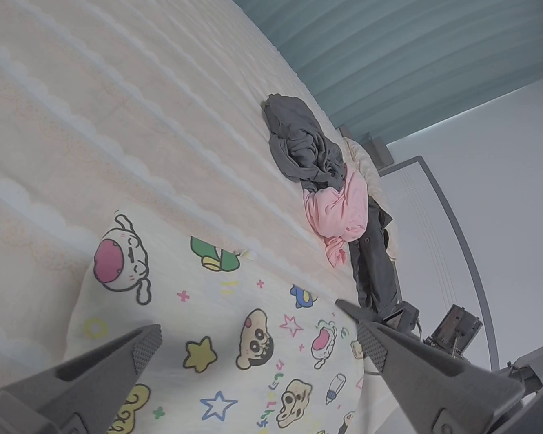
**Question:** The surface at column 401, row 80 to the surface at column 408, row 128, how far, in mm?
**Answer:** 457 mm.

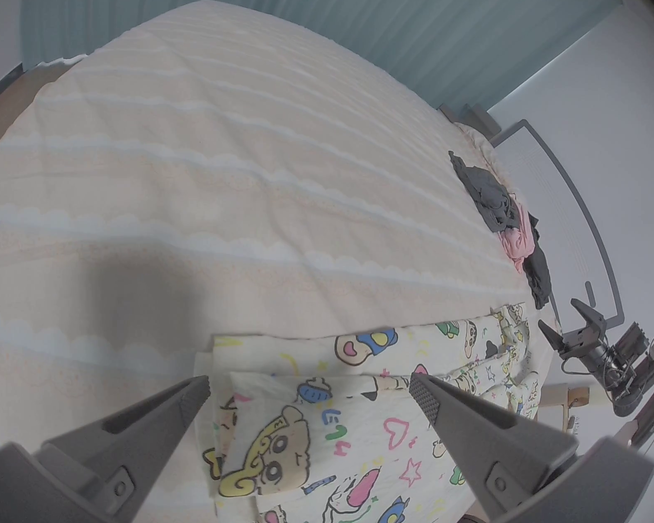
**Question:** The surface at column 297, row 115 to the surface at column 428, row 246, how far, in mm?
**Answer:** 239 mm.

